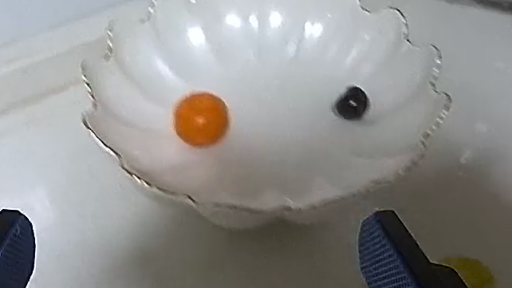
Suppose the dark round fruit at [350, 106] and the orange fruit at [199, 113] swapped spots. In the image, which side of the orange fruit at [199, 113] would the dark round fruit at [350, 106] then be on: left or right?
Left
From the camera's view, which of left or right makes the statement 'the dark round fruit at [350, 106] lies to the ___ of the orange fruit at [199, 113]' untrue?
Left
